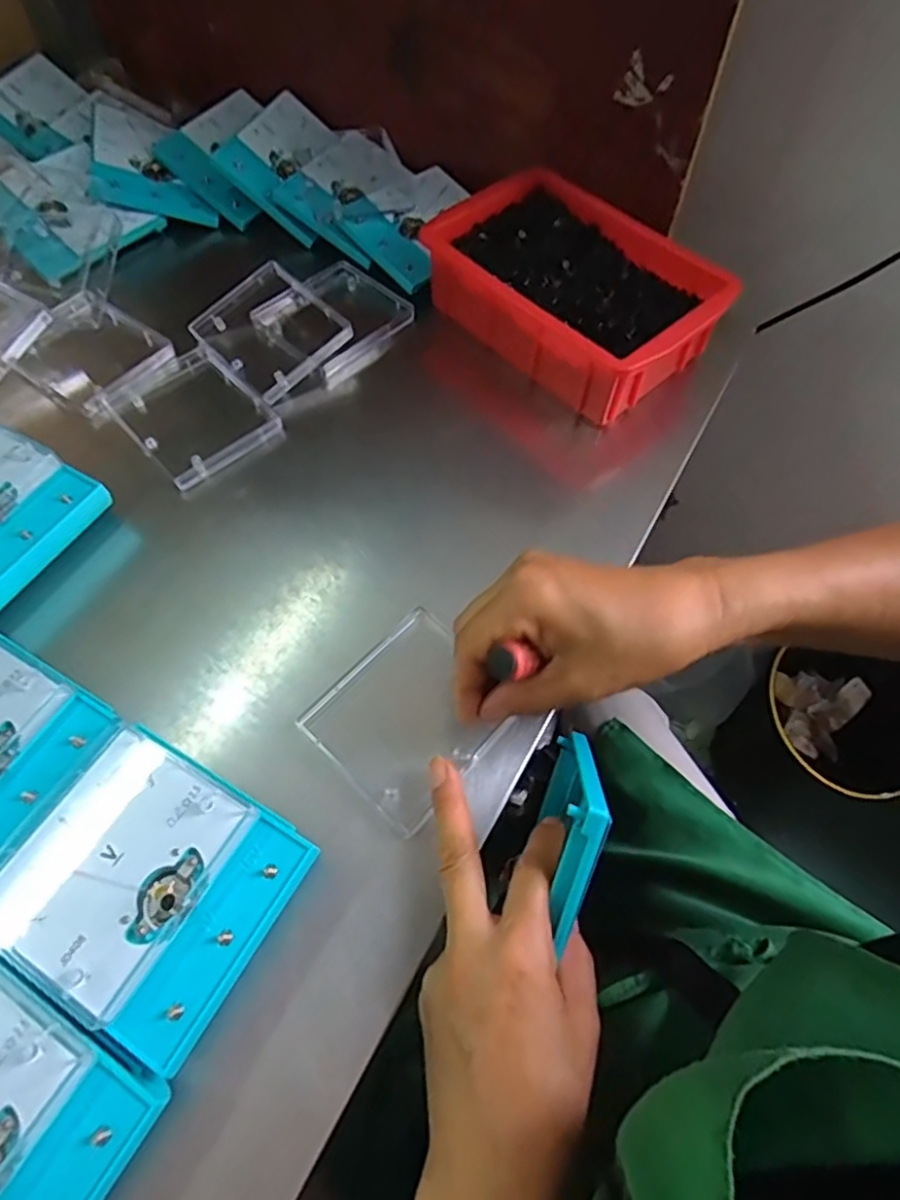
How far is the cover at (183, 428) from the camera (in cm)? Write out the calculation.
Opposite edges: (104, 400), (283, 434)
Actual size ≈ 12.8 cm
Apparent size = √((283 - 104)² + (434 - 400)²) = 182 px
Focal length ≈ 640 px
Distance = focal length · actual size / apparent size = 640 · 12.8 / 182 = 45.0 cm
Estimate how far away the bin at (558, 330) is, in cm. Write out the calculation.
Opposite edges: (448, 210), (687, 365)
Actual size ≈ 21.2 cm
Apparent size = √((687 - 448)² + (365 - 210)²) = 285 px
Distance = focal length · actual size / apparent size = 640 · 21.2 / 285 = 47.6 cm
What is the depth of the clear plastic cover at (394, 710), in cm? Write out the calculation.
Opposite edges: (316, 747), (444, 627)
Actual size ≈ 9.5 cm
Apparent size = √((444 - 316)² + (747 - 627)²) = 175 px
Distance = focal length · actual size / apparent size = 640 · 9.5 / 175 = 34.7 cm
